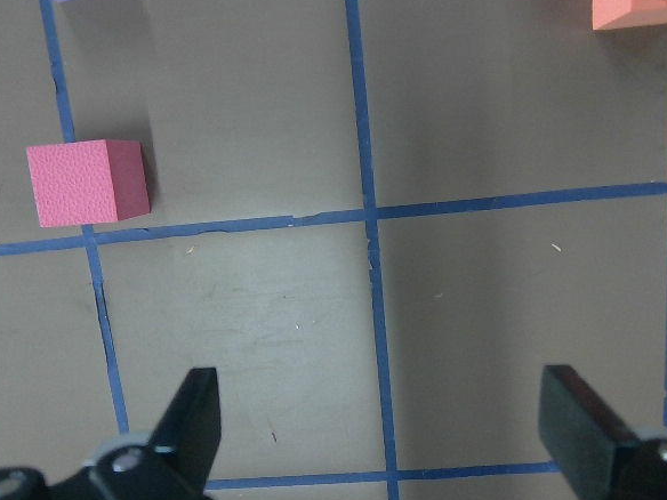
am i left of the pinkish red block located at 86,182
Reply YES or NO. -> NO
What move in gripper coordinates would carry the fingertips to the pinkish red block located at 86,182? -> left by 199 mm, up by 37 mm, forward by 230 mm
